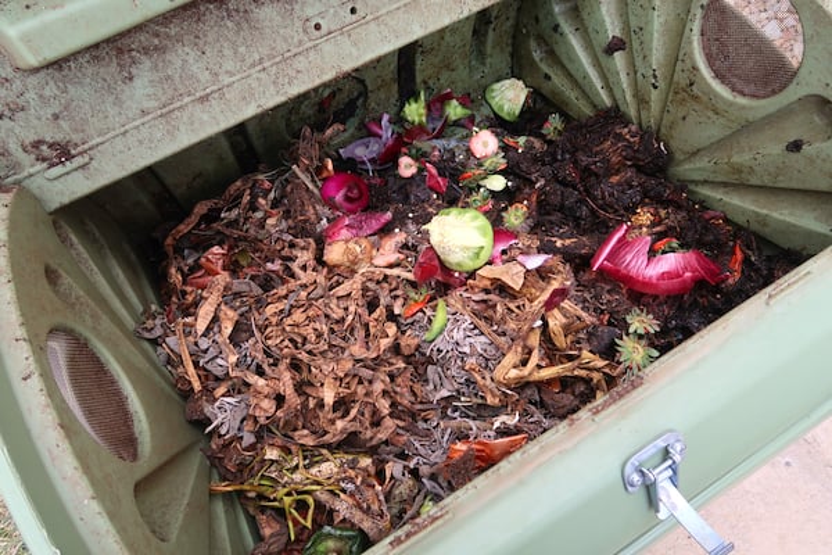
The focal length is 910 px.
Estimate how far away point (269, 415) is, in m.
0.63
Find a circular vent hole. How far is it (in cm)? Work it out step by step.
Position in the image: (92, 393)
Edges: (53, 330), (135, 459)
Apparent size = sqrt((135 - 53)^2 + (459 - 330)^2) = 153 px
Actual size: about 9.4 cm
Depth = focal length * actual size / apparent size = 910 * 9.4 / 153 = 55.9 cm
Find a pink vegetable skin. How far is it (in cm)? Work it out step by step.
Position in the image: (653, 268)
Edges: (595, 253), (724, 279)
Apparent size = sqrt((724 - 595)^2 + (279 - 253)^2) = 132 px
Actual size: about 9.9 cm
Depth = focal length * actual size / apparent size = 910 * 9.9 / 132 = 68.2 cm
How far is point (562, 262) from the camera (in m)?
0.70
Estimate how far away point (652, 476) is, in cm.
49.9
